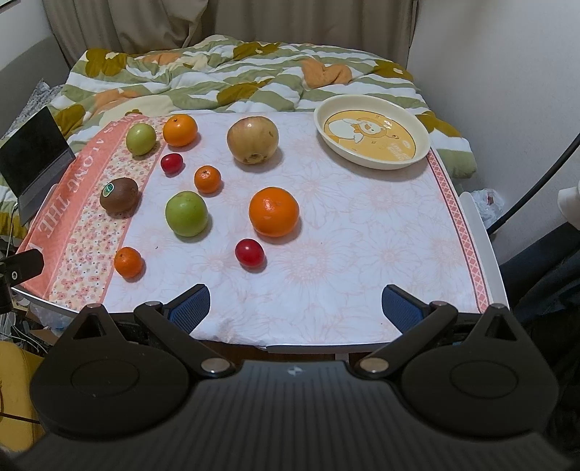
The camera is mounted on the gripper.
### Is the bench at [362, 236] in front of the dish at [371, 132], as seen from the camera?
yes

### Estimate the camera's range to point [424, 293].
I'd say 28.4 cm.

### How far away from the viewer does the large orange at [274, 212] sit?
The large orange at [274, 212] sits about 29.5 cm away.

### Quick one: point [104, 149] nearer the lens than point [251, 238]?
no

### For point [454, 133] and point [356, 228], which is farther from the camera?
It would be point [454, 133].

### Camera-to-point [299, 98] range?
I'd say 85.5 cm.

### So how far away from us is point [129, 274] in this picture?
I'd say 26.8 cm.

